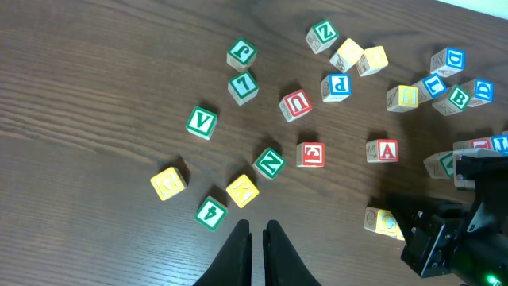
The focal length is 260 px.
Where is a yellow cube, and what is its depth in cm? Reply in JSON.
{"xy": [242, 191], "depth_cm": 31.5}
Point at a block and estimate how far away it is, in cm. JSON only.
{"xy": [321, 36], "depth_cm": 35.7}
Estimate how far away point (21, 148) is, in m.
0.319
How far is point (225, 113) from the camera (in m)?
0.356
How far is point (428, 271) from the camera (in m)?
0.247
